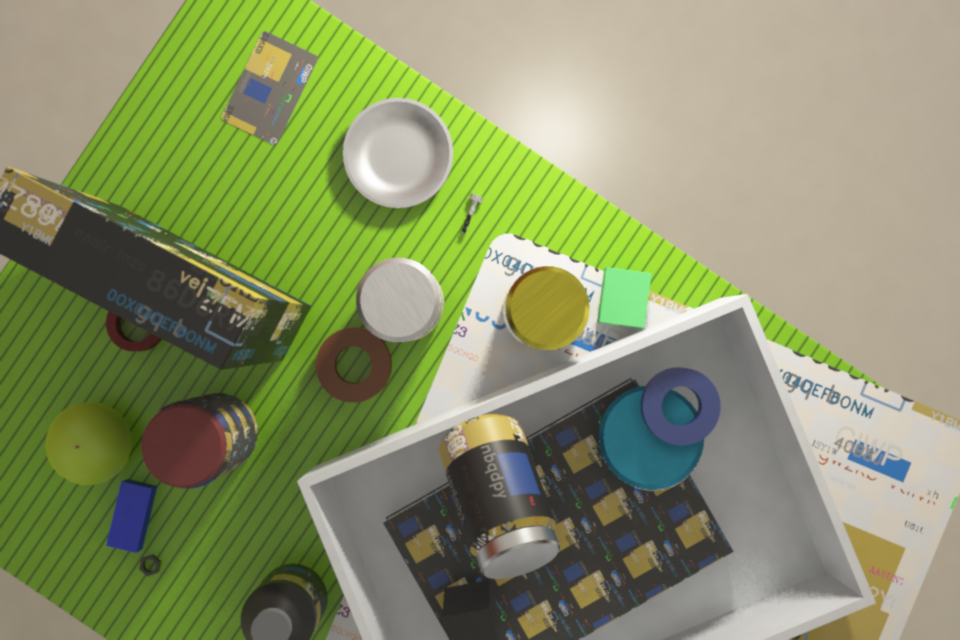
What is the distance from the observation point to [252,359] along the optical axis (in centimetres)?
101.6

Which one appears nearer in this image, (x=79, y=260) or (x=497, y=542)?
(x=79, y=260)

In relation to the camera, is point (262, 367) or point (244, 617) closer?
point (244, 617)

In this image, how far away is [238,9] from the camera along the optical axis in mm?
1195

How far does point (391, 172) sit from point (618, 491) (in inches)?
13.19

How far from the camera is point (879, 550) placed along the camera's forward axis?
46.86 inches

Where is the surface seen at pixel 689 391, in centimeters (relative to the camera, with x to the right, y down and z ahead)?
(18.1, 6.2, 118.8)

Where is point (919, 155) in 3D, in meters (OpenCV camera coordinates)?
(0.588, -0.220, 1.838)

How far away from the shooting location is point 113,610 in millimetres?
1191

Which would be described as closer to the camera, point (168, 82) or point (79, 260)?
point (79, 260)

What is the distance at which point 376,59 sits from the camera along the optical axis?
3.919 ft

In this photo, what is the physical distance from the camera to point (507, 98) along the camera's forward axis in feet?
6.033

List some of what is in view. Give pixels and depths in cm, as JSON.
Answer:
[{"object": "card", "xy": [269, 87], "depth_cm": 119.3}]

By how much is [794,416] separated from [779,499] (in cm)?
14.2

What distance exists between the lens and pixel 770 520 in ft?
3.895

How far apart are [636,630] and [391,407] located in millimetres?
286

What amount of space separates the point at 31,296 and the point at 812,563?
2.344 feet

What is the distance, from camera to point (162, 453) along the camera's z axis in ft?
3.421
